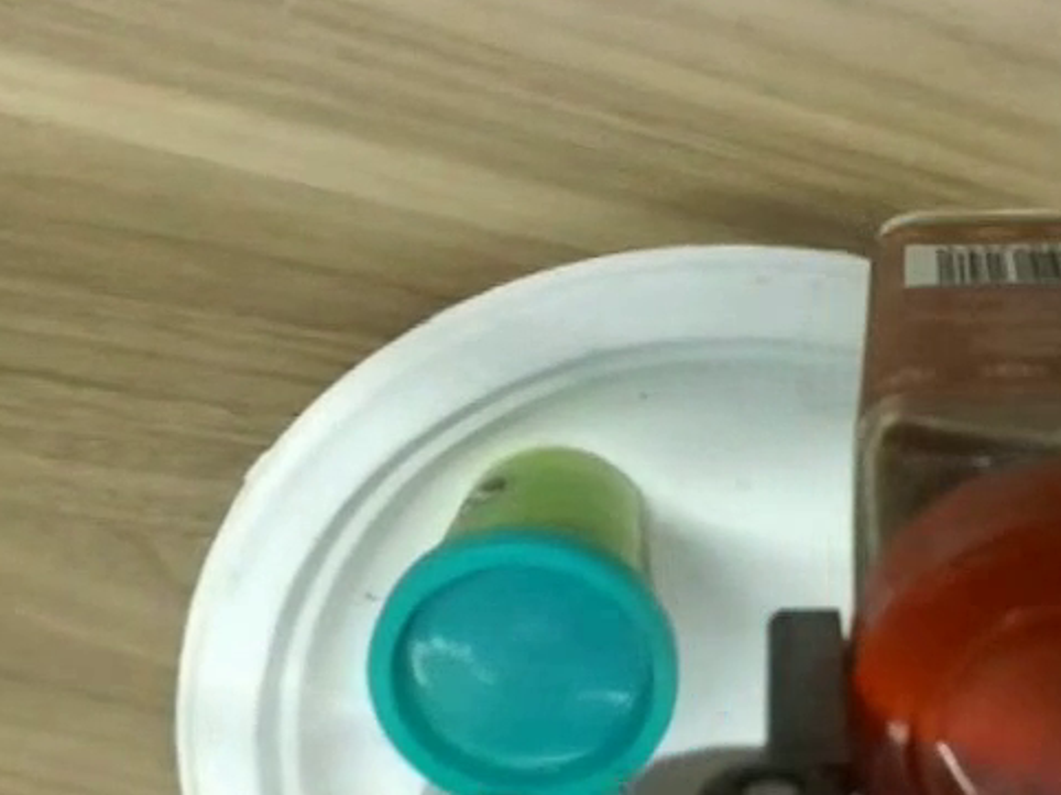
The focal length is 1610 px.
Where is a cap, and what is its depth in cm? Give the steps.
Location: (520, 644)
Edges: (368, 657), (676, 672)
Size in pixels = √((676 - 368)² + (672 - 657)²) = 308 px
True size ≈ 5.0 cm
Distance from the camera = focal length · true size / size in pixels = 1610 · 5.0 / 308 = 26.1 cm
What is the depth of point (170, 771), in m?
0.337
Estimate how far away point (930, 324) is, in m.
0.188
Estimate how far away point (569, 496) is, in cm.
28.2
